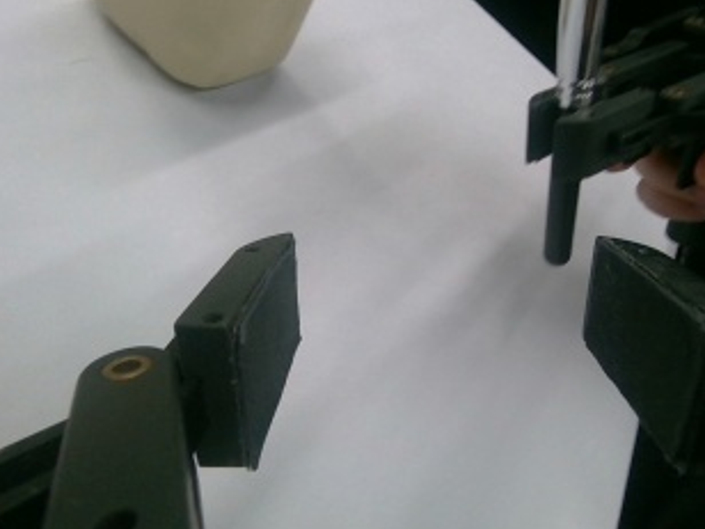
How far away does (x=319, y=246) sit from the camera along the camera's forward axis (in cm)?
24.0

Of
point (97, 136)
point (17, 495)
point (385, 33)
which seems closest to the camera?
point (17, 495)

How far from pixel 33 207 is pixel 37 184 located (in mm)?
11

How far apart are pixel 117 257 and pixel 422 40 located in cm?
30.2

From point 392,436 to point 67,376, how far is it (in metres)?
0.119

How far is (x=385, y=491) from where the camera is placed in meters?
0.190

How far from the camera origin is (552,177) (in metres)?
0.172

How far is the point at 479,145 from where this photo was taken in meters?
0.351

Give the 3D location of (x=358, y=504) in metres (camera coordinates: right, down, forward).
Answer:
(0.002, 0.089, 0.183)

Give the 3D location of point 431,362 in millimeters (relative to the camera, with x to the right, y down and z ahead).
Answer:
(38, 46, 232)

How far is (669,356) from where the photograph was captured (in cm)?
7.4

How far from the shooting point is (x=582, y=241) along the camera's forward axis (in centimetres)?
34.8

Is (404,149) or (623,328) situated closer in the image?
(623,328)

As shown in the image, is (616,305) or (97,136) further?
(97,136)

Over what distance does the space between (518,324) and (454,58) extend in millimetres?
239

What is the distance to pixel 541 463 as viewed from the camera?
22.9 centimetres

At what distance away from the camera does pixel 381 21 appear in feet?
1.236

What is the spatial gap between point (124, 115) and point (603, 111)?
0.198 m

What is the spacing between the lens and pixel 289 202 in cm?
24.6

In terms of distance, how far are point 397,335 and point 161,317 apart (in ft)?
0.334

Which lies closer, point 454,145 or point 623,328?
point 623,328

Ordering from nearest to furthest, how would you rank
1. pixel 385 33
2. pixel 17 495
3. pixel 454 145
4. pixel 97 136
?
pixel 17 495 < pixel 97 136 < pixel 454 145 < pixel 385 33

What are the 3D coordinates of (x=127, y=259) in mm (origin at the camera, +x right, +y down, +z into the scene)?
(-85, -2, 195)
